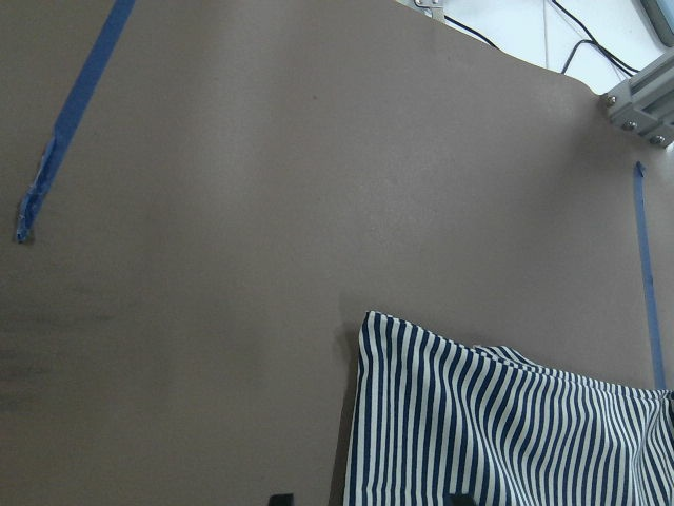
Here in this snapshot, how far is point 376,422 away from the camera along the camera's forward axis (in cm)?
25.4

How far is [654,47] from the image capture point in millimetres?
707

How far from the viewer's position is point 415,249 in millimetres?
300

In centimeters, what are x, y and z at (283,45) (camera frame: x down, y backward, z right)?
(-13.5, -31.5, -3.5)

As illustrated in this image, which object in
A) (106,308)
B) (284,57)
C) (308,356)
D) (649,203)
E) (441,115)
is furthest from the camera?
(649,203)

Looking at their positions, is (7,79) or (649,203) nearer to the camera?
(7,79)

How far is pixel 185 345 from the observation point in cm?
23.3

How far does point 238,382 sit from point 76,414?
7.0 centimetres

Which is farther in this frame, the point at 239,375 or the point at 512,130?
the point at 512,130

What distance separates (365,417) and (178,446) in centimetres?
9.2

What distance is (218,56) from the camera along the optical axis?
0.29m

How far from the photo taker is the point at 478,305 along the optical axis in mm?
304

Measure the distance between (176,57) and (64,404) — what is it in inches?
7.66

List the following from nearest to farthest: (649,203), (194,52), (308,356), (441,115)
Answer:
1. (308,356)
2. (194,52)
3. (441,115)
4. (649,203)

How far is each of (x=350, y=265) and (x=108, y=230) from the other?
12.7 centimetres

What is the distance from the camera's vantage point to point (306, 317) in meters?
0.26

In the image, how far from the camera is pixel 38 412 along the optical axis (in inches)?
7.97

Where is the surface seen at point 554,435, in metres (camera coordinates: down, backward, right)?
(0.106, -0.288, 0.128)

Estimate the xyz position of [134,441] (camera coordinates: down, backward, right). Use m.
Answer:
(0.080, -0.212, -0.088)

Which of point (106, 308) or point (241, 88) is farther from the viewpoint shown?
point (241, 88)

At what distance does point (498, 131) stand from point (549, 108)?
64 millimetres

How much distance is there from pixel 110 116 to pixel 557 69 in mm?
539

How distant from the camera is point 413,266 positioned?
29.6cm
